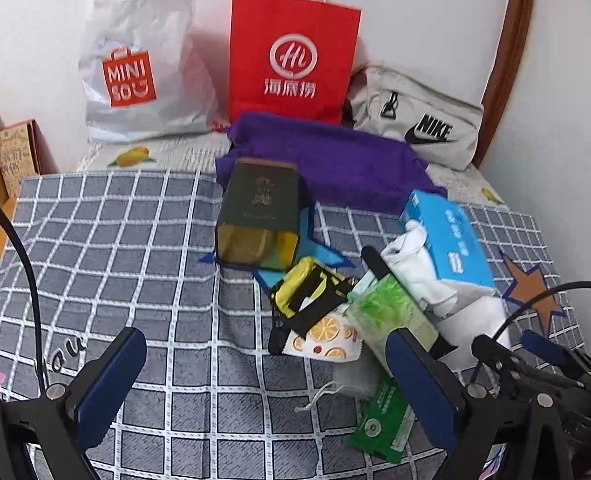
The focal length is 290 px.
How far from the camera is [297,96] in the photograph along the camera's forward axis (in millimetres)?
501

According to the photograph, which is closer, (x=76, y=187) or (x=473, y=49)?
(x=76, y=187)

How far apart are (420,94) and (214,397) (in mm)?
630

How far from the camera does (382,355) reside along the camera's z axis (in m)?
0.214

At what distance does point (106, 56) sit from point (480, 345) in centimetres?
57.8

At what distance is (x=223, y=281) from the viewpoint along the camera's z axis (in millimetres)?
283

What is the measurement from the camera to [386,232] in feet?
1.255

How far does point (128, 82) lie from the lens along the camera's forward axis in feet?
1.128

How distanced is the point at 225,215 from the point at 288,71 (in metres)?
0.356

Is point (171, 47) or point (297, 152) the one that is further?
point (297, 152)

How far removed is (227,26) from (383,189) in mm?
465

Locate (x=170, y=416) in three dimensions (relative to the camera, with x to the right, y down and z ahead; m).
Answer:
(-0.097, 0.142, 0.181)

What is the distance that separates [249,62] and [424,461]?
2.015ft

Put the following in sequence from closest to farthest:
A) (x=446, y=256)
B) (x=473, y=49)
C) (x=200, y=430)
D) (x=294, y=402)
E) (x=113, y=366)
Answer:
(x=113, y=366), (x=200, y=430), (x=294, y=402), (x=446, y=256), (x=473, y=49)

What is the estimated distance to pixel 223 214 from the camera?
0.265 meters

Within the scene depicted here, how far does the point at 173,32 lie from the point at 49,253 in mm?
358

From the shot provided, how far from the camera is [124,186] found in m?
0.337

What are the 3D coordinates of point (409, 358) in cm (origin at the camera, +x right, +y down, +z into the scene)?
(4.1, 4.1, 9.0)

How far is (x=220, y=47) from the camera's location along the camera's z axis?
19.68 inches

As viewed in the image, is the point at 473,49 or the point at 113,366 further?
the point at 473,49

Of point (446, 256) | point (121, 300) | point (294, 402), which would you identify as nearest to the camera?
point (294, 402)

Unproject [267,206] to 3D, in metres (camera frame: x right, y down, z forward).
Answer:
(-0.028, -0.033, 0.280)

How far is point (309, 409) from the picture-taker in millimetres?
207
